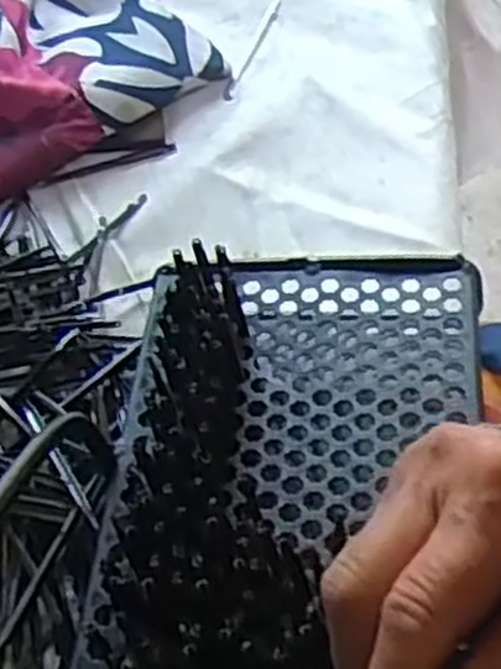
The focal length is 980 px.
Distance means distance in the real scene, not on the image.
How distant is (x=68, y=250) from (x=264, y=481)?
0.807ft

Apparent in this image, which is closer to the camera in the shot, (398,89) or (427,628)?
(427,628)

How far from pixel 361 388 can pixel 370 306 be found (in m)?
0.046

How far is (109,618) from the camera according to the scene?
1.156 ft

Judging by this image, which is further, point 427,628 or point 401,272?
point 401,272

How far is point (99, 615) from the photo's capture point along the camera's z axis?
0.354 metres

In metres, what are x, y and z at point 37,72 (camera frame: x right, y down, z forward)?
(-0.138, -0.171, 0.629)

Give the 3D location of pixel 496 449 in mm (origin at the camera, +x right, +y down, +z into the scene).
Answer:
(66, 30, 263)

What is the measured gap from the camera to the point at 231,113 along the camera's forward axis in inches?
25.26

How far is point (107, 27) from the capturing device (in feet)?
2.189

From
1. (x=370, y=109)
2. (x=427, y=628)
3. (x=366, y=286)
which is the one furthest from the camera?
(x=370, y=109)

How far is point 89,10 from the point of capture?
69.0 centimetres

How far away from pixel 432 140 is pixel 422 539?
38.5cm

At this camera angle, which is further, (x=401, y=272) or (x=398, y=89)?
(x=398, y=89)

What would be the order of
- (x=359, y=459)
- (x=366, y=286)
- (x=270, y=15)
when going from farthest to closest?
(x=270, y=15) → (x=366, y=286) → (x=359, y=459)

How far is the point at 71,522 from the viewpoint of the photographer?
1.457ft

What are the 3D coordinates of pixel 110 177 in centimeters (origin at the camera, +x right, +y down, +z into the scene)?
(-8.8, -9.9, 60.9)

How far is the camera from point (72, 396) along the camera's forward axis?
491mm

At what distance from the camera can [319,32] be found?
26.81 inches

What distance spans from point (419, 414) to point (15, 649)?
0.652ft

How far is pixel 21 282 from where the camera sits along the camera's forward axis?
21.64 inches

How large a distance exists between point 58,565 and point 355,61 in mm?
395

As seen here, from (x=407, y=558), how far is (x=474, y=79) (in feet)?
2.083
